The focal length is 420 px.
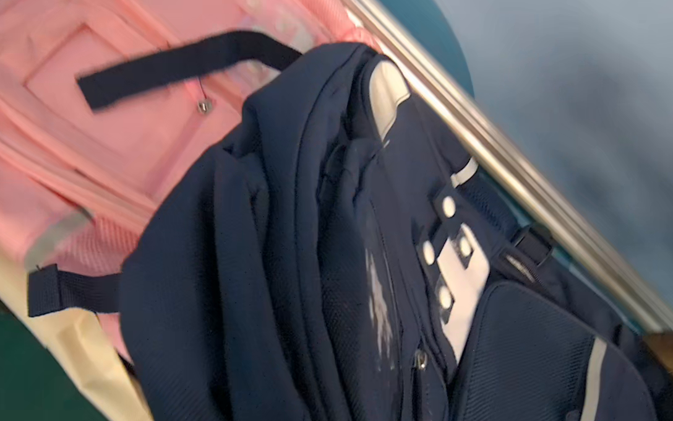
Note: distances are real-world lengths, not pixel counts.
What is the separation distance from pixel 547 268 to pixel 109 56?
1.180 ft

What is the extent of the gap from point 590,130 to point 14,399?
0.565 m

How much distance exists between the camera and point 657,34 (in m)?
0.387

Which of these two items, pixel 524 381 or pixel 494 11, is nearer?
pixel 524 381

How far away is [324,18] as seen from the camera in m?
0.408

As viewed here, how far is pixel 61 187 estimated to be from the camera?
0.246 meters

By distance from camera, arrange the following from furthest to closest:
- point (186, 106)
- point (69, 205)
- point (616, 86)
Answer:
point (616, 86), point (186, 106), point (69, 205)

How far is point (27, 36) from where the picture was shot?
25.9 cm

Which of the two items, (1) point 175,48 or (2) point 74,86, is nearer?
(2) point 74,86

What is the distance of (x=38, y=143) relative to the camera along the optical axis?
0.248m

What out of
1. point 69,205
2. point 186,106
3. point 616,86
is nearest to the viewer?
point 69,205

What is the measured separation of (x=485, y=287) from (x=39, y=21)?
0.343 meters

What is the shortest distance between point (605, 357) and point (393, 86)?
0.799ft

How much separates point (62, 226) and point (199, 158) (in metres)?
0.163

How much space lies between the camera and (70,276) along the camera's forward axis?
22.9 cm

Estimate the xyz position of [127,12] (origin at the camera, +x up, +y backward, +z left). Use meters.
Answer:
(0.137, -0.302, 0.155)

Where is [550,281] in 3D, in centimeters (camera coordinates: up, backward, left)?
(-5.3, -33.4, -16.8)

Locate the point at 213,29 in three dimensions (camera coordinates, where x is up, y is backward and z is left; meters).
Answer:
(0.136, -0.334, 0.100)

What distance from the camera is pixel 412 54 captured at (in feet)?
1.523

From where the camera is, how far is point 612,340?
1.079 feet

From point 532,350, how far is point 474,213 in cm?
9.5

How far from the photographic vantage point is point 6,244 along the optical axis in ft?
0.732

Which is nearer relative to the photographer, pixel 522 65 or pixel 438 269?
pixel 438 269
